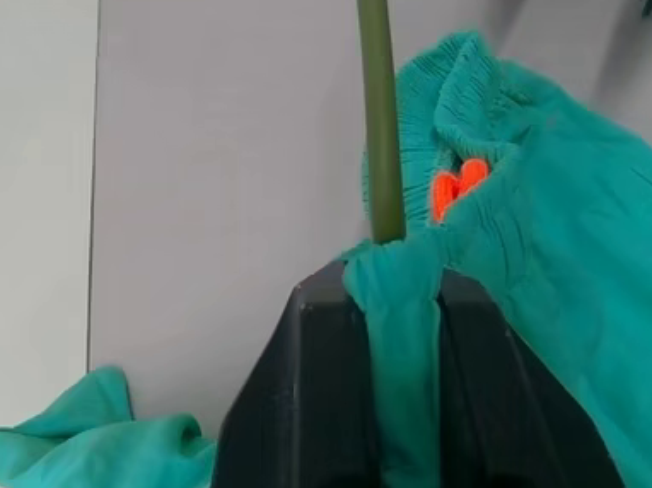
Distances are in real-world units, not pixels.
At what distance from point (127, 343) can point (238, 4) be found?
0.638ft

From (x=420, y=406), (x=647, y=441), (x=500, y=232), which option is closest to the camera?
(x=420, y=406)

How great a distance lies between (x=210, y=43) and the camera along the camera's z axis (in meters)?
0.36

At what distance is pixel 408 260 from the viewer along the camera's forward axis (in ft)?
0.25

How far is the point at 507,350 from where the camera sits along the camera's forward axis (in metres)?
0.07

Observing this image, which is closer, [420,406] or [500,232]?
[420,406]

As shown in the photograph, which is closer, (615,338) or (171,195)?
(615,338)

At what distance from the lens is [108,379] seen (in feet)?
0.93

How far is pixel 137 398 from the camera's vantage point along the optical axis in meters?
0.29

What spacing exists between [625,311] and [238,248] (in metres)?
0.16

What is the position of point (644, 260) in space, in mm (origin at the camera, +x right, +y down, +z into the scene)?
(117, 6, 249)

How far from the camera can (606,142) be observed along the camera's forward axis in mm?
268

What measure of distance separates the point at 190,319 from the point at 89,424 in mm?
61

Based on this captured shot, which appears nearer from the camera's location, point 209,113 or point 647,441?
point 647,441

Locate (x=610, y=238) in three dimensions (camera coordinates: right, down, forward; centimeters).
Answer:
(10.7, -0.2, 25.5)

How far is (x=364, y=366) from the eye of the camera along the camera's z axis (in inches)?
2.55

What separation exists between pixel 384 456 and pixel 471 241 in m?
0.05

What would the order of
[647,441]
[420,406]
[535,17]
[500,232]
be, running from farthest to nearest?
1. [535,17]
2. [647,441]
3. [500,232]
4. [420,406]

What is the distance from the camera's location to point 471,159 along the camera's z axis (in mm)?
138

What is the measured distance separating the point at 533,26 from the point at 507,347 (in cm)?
27.1

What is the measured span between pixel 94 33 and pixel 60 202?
0.11 metres

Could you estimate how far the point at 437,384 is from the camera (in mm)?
71

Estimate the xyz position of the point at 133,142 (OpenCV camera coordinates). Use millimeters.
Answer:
(-101, -53, 350)
